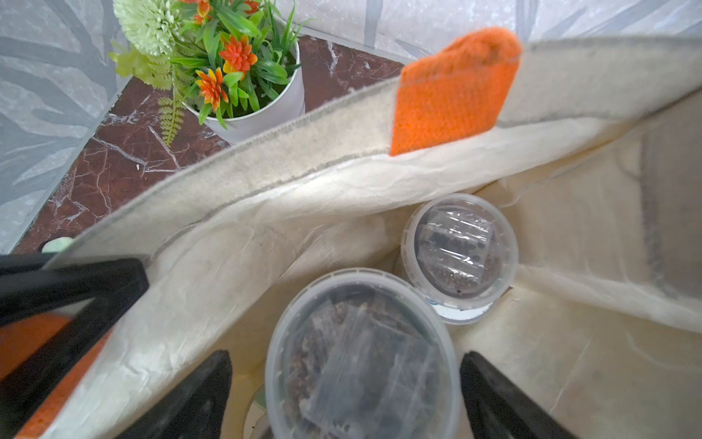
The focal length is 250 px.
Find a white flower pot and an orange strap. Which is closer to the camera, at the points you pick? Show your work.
White flower pot: pixel (286, 108), depth ≈ 25.4 cm
Orange strap: pixel (454, 86), depth ≈ 7.6 cm
Compare the depths: 7.6 < 25.4
Closer to the camera: orange strap
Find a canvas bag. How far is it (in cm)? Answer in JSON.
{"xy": [298, 205], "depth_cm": 11.6}
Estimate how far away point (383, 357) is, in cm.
9.0
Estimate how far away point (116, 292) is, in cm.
9.5
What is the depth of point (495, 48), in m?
0.07
